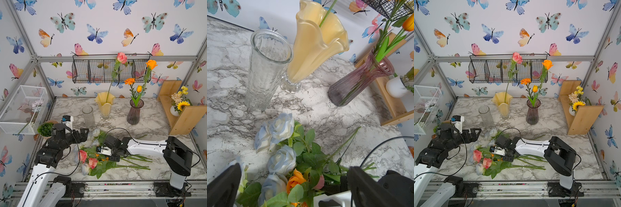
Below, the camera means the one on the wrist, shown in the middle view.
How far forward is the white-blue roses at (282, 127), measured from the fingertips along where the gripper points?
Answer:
0.149 m
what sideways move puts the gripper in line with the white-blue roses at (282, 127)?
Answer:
left 0.026 m
